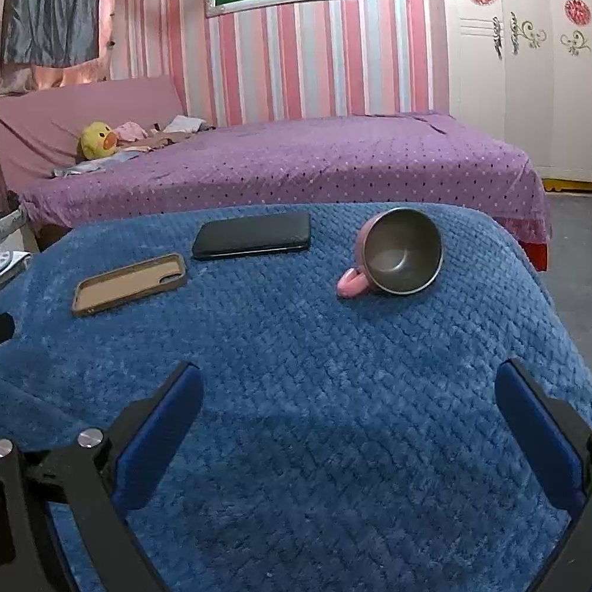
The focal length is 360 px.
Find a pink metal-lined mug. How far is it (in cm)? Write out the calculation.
Position in the image: (399, 250)
Edges: (386, 210), (390, 293)
Apparent size = sqrt((390 - 386)^2 + (293 - 210)^2) = 83 px
Real size: about 7.4 cm
Distance = focal length * real size / apparent size = 360 * 7.4 / 83 = 32.1 cm
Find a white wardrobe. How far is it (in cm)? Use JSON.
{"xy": [537, 3], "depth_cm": 177.0}
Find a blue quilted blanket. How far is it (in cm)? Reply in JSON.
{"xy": [350, 482], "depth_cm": 17.2}
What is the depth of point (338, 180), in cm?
103.4
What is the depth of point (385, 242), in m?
0.344
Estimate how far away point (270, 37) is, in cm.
254.2
